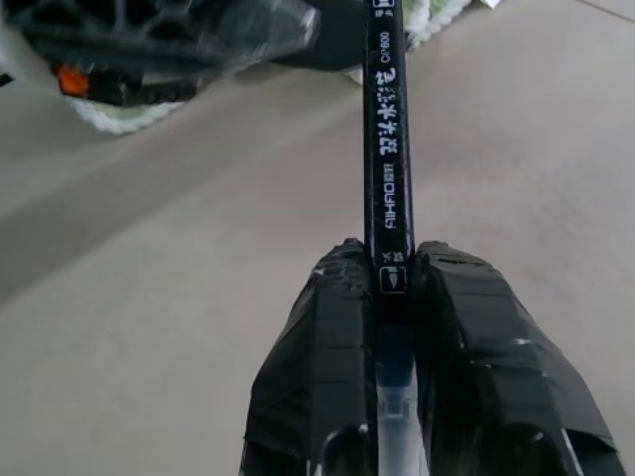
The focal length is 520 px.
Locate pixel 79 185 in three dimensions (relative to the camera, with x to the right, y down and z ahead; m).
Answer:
(-0.128, -0.029, 0.279)

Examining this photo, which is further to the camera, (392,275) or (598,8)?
(598,8)

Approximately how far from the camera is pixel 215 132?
27.6cm

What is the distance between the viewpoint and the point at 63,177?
288 millimetres

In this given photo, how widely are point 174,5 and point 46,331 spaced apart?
0.155 meters

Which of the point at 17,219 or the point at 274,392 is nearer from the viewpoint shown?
the point at 274,392

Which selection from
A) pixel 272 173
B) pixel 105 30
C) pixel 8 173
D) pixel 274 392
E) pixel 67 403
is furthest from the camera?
pixel 8 173

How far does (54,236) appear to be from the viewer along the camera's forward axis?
256 mm

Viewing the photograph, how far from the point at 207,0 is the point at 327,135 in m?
0.134

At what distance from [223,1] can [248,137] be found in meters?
0.146

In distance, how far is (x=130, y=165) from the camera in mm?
277

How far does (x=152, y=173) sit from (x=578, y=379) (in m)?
0.242

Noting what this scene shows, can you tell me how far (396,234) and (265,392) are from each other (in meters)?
0.040

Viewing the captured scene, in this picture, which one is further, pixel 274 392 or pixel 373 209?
pixel 373 209

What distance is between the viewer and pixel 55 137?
31.8 centimetres

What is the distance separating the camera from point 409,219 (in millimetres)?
93

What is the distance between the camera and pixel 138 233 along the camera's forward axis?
241mm

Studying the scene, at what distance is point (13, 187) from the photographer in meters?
0.295

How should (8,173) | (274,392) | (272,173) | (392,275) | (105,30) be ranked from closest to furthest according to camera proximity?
(274,392)
(392,275)
(105,30)
(272,173)
(8,173)

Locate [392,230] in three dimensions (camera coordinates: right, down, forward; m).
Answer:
(0.013, -0.001, 0.092)

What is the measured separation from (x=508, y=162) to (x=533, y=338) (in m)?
0.159

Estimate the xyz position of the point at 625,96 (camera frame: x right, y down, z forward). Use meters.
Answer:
(0.132, -0.061, 0.214)

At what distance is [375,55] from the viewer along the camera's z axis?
102 mm
